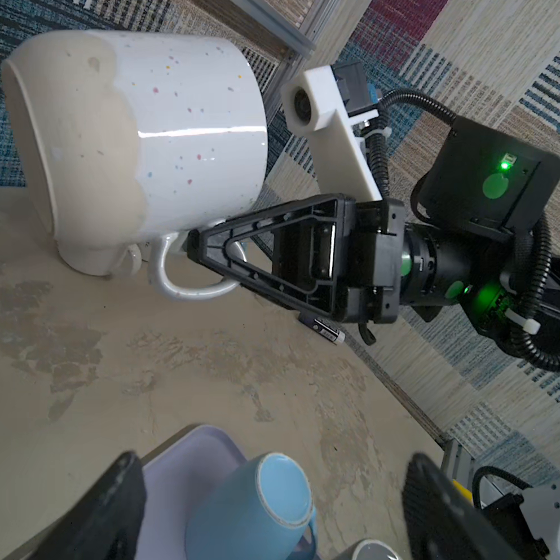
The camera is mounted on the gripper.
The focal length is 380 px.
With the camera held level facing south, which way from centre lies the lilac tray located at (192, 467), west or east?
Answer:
East
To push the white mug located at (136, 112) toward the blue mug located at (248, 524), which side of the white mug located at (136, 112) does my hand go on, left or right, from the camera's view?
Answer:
Left
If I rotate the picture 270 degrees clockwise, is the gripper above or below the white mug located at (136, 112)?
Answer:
Above
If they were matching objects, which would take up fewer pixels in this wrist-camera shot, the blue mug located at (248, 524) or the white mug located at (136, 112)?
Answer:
The blue mug
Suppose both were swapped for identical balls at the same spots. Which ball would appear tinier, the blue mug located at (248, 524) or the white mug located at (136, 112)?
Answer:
The blue mug
